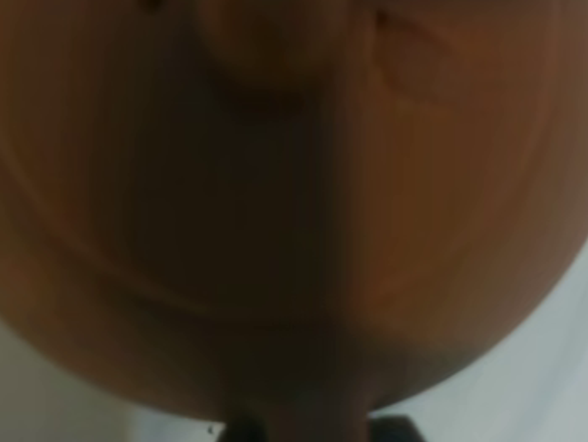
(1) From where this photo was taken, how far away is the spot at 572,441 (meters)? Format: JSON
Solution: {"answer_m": 0.346}
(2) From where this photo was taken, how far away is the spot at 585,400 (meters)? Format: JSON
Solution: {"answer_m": 0.341}
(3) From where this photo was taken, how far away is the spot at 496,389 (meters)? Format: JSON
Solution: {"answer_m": 0.310}
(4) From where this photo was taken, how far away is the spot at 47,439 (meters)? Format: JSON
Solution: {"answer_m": 0.215}
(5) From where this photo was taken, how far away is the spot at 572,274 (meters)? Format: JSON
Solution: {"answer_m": 0.307}
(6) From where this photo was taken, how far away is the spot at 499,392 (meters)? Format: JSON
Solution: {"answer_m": 0.311}
